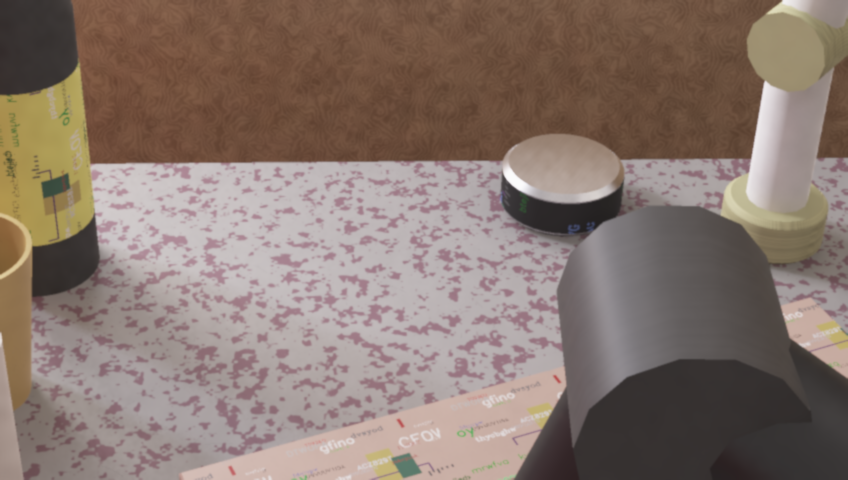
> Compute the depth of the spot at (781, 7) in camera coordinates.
102.8 cm
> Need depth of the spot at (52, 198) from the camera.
102.7 cm
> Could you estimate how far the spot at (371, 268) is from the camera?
109.9 cm
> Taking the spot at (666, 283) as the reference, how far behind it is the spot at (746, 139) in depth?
101.5 cm
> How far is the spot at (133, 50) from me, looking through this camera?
133.0 cm
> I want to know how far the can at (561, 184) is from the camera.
112.4 cm
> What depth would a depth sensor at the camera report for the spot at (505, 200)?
114.6 cm
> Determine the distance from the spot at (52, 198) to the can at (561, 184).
33.9 cm
